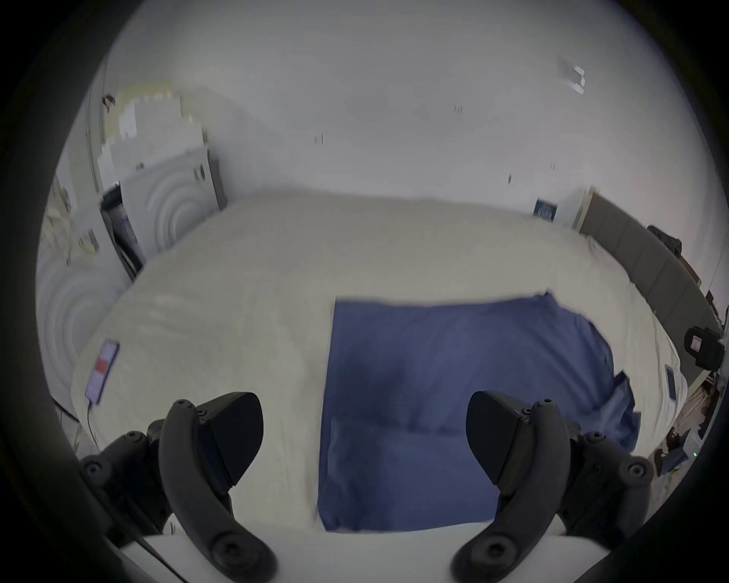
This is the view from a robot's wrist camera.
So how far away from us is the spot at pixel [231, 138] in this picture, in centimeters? The spot at pixel [231, 138] is at a depth of 83.0 centimeters.
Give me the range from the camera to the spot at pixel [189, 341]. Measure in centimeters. Looking through the camera, the spot at pixel [189, 341] is about 31.8 centimeters away.
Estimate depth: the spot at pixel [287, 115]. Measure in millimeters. The spot at pixel [287, 115] appears at a camera distance of 770 millimeters.
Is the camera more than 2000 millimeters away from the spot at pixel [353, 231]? No.
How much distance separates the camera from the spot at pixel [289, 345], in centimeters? The spot at pixel [289, 345] appears at a camera distance of 33.5 centimeters.
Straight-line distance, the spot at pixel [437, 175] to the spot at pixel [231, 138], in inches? Measured point to point, the spot at pixel [437, 175] and the spot at pixel [231, 138] are 44.4 inches apart.
